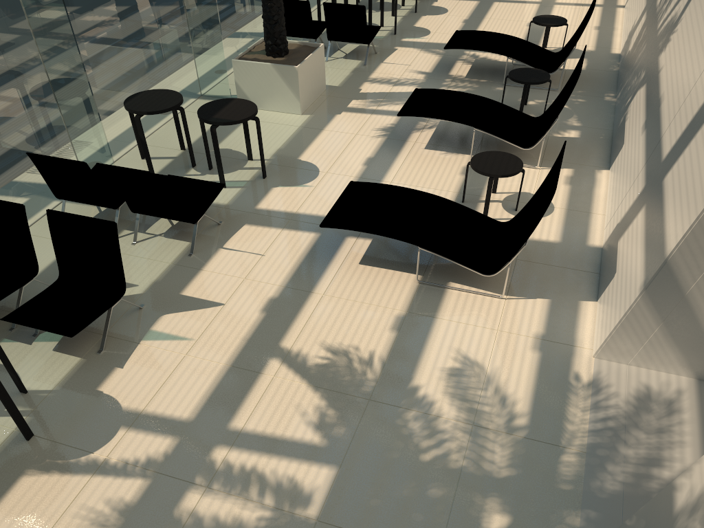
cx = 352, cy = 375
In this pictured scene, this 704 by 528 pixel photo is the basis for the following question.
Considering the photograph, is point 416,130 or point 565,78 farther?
point 565,78

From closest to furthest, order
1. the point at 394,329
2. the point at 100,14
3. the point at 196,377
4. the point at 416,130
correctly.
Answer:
the point at 196,377 → the point at 394,329 → the point at 100,14 → the point at 416,130

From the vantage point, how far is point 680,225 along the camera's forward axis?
4.20 metres

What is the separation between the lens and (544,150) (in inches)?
302

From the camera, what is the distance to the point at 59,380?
4.91 m

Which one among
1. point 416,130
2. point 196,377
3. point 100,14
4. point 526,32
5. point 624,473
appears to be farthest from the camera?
point 526,32

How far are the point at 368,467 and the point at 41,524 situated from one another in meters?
2.22

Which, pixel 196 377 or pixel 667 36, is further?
pixel 667 36

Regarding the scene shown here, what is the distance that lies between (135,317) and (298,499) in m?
2.52

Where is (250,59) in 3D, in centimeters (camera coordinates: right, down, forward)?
(-142, -442, 838)

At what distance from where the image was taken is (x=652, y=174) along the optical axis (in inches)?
212

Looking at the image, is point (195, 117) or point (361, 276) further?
point (195, 117)

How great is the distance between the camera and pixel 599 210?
664 cm

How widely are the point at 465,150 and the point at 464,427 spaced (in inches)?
182

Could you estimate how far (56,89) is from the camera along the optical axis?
6.42m

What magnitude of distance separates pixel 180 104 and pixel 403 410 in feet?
15.8

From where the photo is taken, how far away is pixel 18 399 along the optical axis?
15.7 feet

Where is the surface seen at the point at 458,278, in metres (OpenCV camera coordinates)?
(1.04, -0.94, 5.81)

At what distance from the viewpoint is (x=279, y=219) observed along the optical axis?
21.6 ft

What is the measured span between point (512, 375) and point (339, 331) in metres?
1.52

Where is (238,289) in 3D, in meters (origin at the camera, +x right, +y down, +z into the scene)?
(-1.08, -0.82, 5.72)

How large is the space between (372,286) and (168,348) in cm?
197

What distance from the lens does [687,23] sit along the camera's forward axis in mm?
6333
